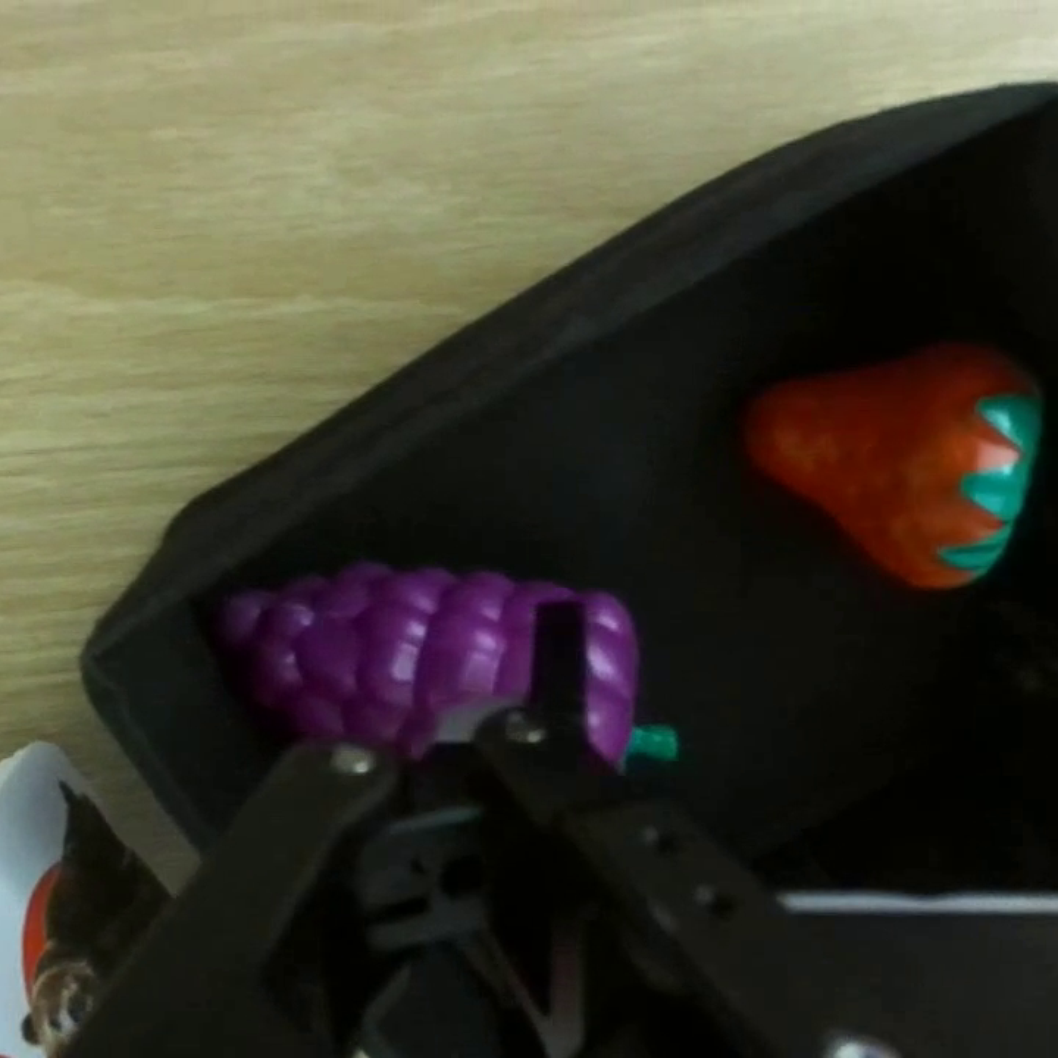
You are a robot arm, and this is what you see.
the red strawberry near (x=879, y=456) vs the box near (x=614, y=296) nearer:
the box
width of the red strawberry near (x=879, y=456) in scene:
0.04 m
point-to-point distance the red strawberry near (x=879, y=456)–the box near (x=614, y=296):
0.06 m
